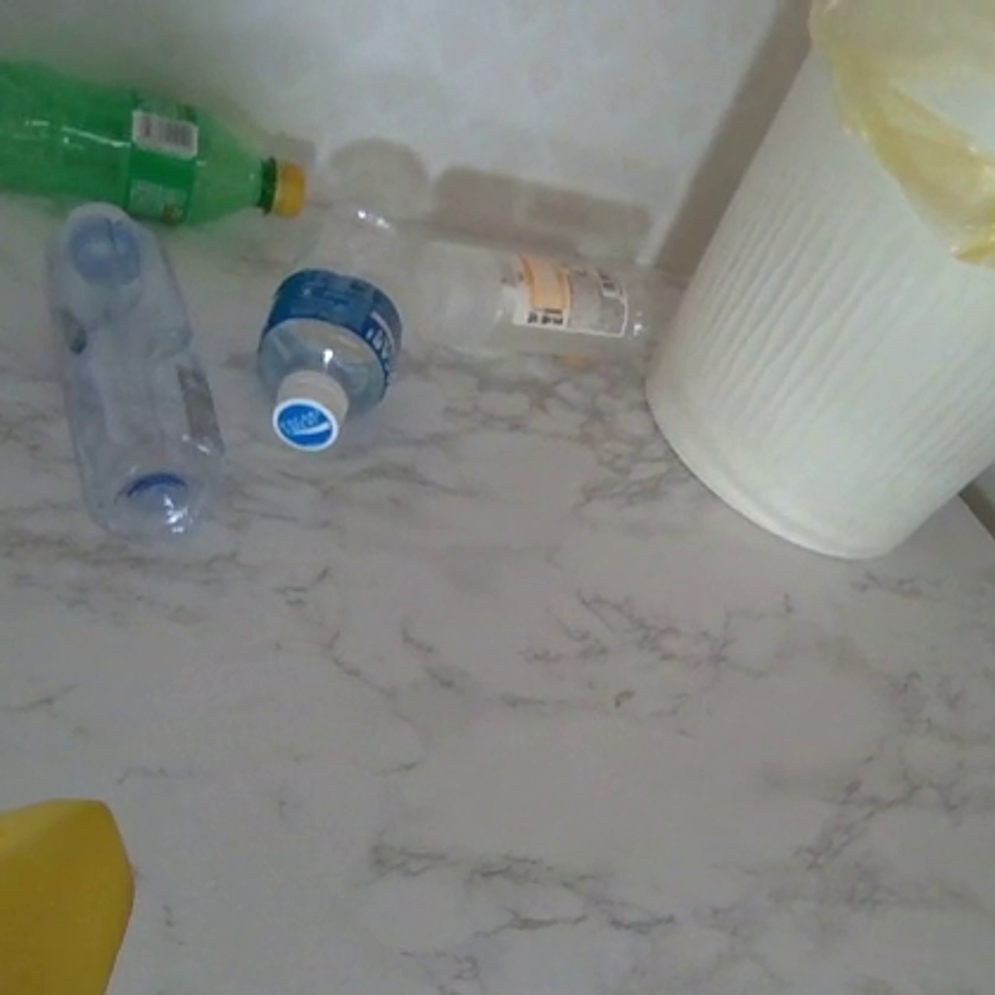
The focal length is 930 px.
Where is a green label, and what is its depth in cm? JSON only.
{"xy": [165, 129], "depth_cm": 47.9}
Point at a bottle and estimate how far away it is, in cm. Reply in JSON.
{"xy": [148, 445], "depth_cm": 35.0}
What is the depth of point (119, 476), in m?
0.35
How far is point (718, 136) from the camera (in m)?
0.70
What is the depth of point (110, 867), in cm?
9.4
